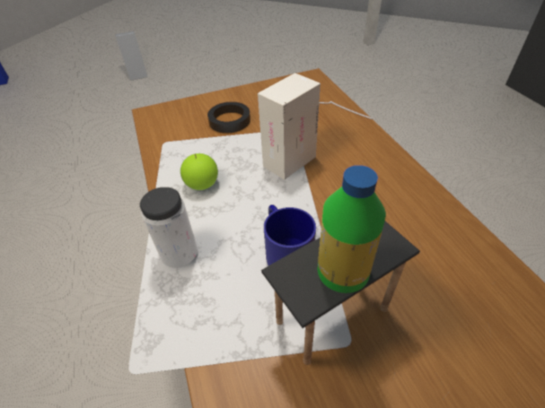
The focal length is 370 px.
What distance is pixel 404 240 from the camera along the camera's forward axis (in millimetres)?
460

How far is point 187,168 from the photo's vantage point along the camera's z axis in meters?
0.70

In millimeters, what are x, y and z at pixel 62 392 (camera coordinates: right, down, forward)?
(-687, 616, 1190)

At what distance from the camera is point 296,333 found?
1.732ft

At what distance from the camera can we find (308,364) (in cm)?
49.5

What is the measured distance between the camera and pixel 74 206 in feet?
5.85

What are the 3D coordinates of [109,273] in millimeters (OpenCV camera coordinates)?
(-677, 286, 1507)

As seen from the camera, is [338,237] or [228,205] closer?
[338,237]

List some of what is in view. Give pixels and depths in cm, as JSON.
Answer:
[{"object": "jar", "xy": [169, 226], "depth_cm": 53.5}, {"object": "mug", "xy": [286, 231], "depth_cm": 63.2}, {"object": "bottle", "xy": [350, 231], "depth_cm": 33.7}, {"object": "box", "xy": [289, 124], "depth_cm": 67.0}]

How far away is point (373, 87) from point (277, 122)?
2.03 m

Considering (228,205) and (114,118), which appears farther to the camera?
(114,118)

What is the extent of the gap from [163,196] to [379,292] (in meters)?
0.36

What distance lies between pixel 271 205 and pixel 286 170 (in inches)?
6.04

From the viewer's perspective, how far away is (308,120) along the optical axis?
71.0cm

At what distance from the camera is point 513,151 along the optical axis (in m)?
1.96

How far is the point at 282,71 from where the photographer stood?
268.7cm

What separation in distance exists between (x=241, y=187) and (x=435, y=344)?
0.44 metres

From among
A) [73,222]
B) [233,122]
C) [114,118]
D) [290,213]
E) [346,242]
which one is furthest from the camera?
[114,118]
